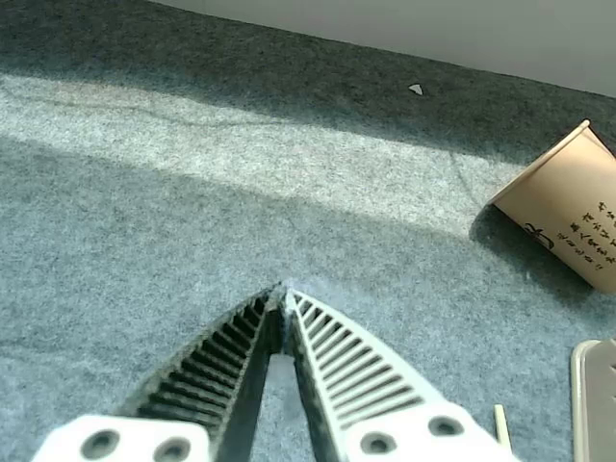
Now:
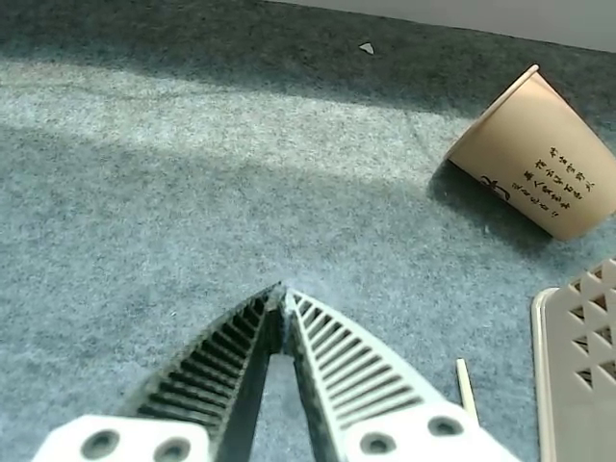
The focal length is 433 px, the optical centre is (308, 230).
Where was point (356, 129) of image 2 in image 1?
[403, 167]
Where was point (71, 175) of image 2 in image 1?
[133, 194]
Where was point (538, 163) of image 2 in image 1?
[586, 216]
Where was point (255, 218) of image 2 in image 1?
[302, 248]
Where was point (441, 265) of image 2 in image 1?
[481, 308]
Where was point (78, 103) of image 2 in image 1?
[143, 125]
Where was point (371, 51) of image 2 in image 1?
[419, 92]
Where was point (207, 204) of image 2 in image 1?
[258, 231]
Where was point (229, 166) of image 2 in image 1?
[280, 196]
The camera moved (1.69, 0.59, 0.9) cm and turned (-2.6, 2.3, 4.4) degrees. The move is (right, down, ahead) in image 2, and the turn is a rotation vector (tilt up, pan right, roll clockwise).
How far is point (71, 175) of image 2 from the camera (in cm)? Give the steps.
Same point in image 1: (133, 194)
Lens distortion: small
With the camera's turn undone = (133, 194) rotated by (2.6, -2.3, -4.4) degrees = (109, 188)
Shift in x = 109 - 71 = 38 px
Pixels from centre = 109 - 308 = -199 px
Depth = (focal length * move right - pixels from centre * move ahead) / shift = (433 * 1.69 - (-199) * 0.9) / 38 = (731.77 - (-179.1)) / 38 = 910.87 / 38 = 24.0 cm
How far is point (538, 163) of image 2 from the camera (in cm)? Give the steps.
Same point in image 1: (586, 216)
Lens distortion: small
With the camera's turn undone = (586, 216) rotated by (2.6, -2.3, -4.4) degrees = (560, 177)
Shift in x = 560 - 538 = 22 px
Pixels from centre = 560 - 308 = 252 px
Depth = (focal length * move right - pixels from centre * move ahead) / shift = (433 * 1.69 - 252 * 0.9) / 22 = (731.77 - 226.8) / 22 = 504.97 / 22 = 23.0 cm
